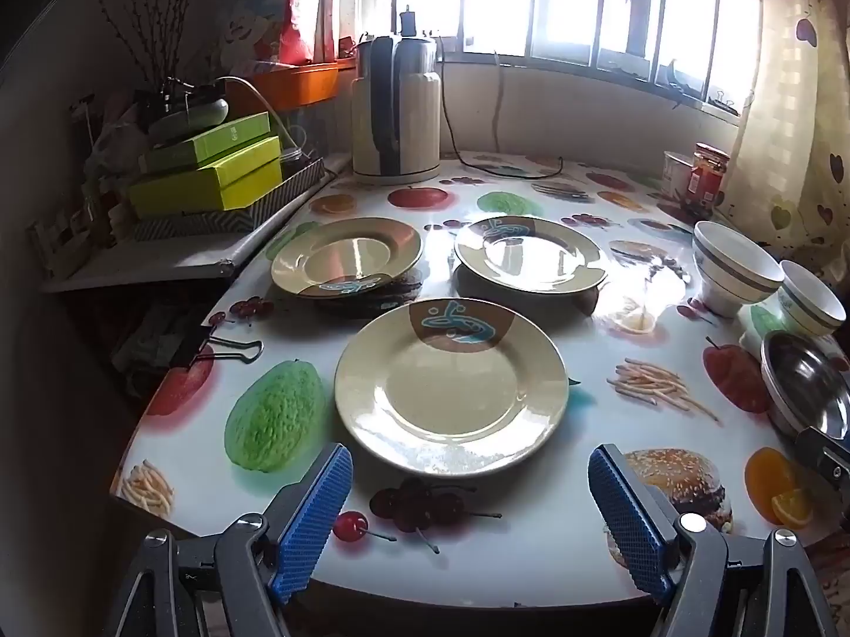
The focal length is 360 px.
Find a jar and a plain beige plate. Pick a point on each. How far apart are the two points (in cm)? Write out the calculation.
Jar: at (709, 169), depth ≈ 44.6 cm
Plain beige plate: at (445, 386), depth ≈ 23.3 cm
Offset across the image ≈ 53.5 cm
Depth offset = 44.6 − 23.3 = 21.3 cm
Distance = √(offset across the image² + depth offset²) = √(53.5² + 21.3²) = 57.6 cm
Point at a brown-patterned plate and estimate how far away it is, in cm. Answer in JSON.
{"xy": [529, 254], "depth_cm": 34.6}
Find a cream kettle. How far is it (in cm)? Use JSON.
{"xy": [396, 87], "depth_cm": 36.5}
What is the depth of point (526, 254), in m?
0.345
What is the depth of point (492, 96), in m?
0.612
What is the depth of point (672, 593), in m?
0.053
